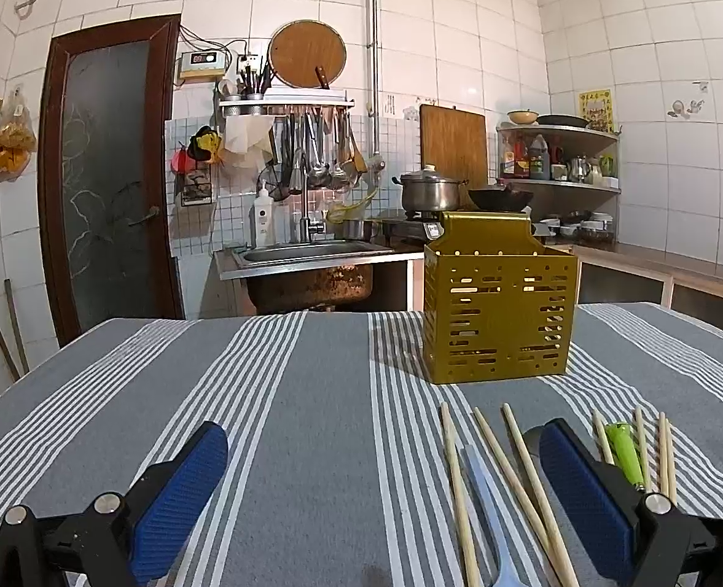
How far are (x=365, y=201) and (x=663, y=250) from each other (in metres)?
1.625

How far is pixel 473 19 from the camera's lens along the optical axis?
1793 mm

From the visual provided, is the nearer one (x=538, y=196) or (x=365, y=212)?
(x=365, y=212)

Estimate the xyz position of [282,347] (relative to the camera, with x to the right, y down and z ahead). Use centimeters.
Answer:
(-9.7, 6.5, 45.6)

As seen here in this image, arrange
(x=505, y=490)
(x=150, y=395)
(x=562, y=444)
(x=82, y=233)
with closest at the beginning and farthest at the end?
(x=562, y=444), (x=505, y=490), (x=150, y=395), (x=82, y=233)

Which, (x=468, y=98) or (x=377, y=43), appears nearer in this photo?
(x=377, y=43)

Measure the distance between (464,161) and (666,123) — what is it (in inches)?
48.11

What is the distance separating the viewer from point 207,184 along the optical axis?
4.317 feet

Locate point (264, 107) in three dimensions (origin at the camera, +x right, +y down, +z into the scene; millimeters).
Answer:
(-413, -786, 1431)

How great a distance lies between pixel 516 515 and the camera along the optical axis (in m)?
0.184

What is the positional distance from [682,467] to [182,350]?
540 mm

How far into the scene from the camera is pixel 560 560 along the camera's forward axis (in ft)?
0.454

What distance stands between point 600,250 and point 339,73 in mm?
1447

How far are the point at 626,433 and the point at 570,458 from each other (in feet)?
0.735

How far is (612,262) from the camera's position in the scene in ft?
4.614

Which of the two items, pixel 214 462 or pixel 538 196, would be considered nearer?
pixel 214 462

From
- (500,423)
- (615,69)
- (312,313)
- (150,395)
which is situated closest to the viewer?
(500,423)

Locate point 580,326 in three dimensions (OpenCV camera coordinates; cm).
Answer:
(31.5, 4.4, 48.2)

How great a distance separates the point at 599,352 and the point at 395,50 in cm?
183.7

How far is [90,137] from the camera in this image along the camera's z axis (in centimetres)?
122.7

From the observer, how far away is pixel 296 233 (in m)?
1.638

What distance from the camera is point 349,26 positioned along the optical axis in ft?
5.073

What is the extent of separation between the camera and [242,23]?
4.433ft
